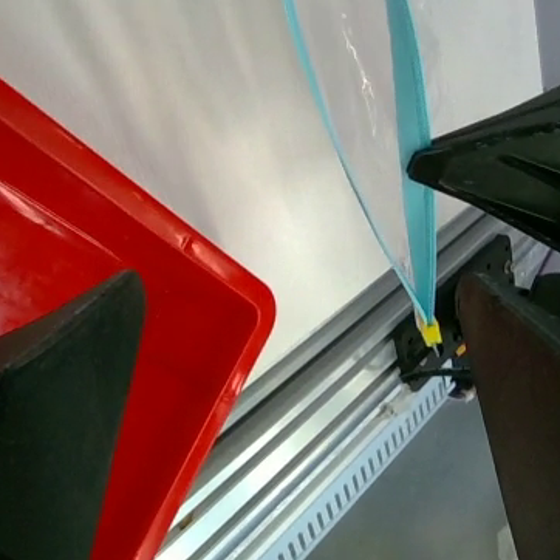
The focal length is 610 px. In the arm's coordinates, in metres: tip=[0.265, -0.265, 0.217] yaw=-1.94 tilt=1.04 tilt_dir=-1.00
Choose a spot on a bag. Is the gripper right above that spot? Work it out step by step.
Bag: pixel (356, 34)
Going straight down, the gripper lands at: (11, 218)
Gap right in the picture ≈ 0.248 m
Gap up in the picture ≈ 0.121 m
Picture right, in the arm's axes = (cos(yaw), sin(yaw)) = (cos(-1.94), sin(-1.94)) = (-0.361, -0.933)
Picture up, in the arm's axes = (-sin(yaw), cos(yaw)) = (0.933, -0.361)
Move = gap right × picture right + gap up × picture up = 0.248 × (-0.361, -0.933) + 0.121 × (0.933, -0.361) = (0.023, -0.275) m
Goal = tip + move = (0.265, -0.265) + (0.023, -0.275) = (0.288, -0.540) m
Distance to move = √(0.023² + (-0.275)²) = 0.276 m
Lined up (within 0.02 m)? 0.276 ≥ 0.02, so no
